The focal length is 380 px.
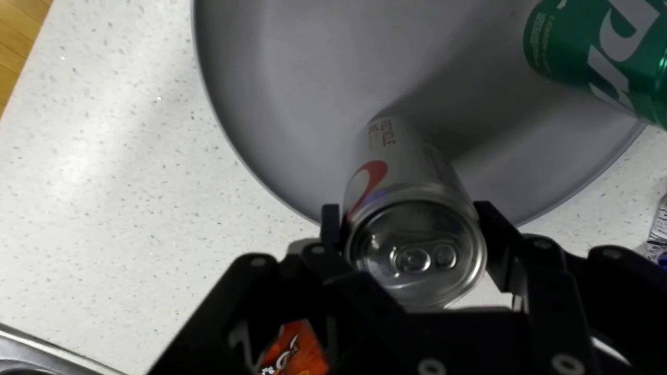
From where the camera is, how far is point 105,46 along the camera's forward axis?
0.715 feet

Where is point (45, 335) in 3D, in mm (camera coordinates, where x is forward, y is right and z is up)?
(337, -259, -135)

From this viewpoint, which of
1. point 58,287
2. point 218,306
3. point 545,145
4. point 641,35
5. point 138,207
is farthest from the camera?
point 58,287

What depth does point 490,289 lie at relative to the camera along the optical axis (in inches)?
12.28

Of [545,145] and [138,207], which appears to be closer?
[545,145]

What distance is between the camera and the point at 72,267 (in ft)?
0.981

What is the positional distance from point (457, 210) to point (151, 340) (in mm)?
319

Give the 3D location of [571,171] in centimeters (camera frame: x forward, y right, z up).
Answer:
(24.5, 15.1, 0.8)

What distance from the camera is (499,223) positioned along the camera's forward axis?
14.5 cm

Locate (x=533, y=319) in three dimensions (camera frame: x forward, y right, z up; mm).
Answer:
(81, 42, -29)

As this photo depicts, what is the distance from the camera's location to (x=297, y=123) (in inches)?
9.34

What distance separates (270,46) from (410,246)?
14.0 centimetres

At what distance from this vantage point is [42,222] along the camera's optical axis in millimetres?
278

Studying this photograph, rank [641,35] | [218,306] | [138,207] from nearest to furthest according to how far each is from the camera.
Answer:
[218,306] → [641,35] → [138,207]

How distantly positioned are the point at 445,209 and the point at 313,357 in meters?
0.222

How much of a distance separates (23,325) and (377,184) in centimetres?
36.1

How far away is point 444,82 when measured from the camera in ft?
0.741

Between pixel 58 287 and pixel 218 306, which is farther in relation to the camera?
pixel 58 287

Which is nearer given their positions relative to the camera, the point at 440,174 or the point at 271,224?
the point at 440,174

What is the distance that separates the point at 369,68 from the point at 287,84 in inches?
1.95

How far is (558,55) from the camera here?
181 millimetres

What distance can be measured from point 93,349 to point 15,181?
6.92 inches

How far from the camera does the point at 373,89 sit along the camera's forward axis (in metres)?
0.228
